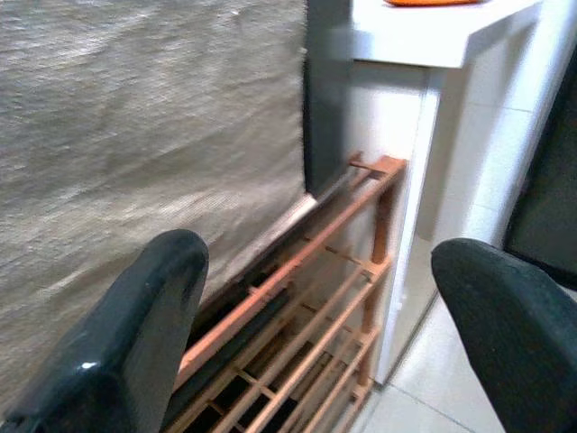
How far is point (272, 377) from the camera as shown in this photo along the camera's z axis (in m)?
0.440

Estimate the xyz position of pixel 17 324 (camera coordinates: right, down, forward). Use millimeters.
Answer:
(-131, 52, 176)

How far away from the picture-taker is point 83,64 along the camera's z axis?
161 mm

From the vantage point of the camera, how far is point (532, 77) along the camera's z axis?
814mm

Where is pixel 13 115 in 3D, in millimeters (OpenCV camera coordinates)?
(-113, -41, 149)

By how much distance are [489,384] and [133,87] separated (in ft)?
0.615

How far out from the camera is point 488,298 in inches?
3.06

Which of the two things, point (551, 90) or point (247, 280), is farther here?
point (551, 90)

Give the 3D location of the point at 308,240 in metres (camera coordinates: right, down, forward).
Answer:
(0.019, 0.026, 0.400)

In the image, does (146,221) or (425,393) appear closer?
(146,221)

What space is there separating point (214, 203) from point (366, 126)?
345mm

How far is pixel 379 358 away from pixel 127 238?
2.290 feet

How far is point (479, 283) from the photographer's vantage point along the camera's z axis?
0.081m

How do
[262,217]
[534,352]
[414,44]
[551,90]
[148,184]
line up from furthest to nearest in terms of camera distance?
1. [551,90]
2. [414,44]
3. [262,217]
4. [148,184]
5. [534,352]

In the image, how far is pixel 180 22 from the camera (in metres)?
0.191

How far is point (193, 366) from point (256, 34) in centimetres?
24.2

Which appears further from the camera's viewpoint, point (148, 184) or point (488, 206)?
point (488, 206)

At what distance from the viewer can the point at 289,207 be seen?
1.080 ft

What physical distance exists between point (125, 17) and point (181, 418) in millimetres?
373

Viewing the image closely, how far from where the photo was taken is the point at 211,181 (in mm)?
242

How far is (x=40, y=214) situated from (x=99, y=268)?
4.3cm

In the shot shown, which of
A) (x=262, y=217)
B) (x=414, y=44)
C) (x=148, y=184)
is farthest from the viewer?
(x=414, y=44)

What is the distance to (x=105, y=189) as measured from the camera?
18.6cm
